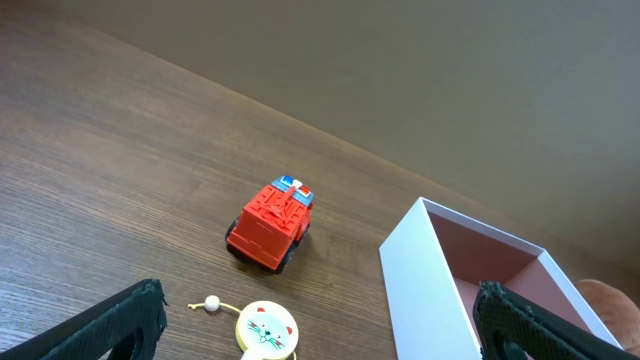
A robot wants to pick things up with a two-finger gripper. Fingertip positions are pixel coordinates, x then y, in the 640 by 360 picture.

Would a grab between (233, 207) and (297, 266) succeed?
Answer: Yes

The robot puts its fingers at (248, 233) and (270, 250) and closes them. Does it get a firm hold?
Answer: No

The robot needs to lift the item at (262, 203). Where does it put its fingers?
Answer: [[233, 199], [317, 232]]

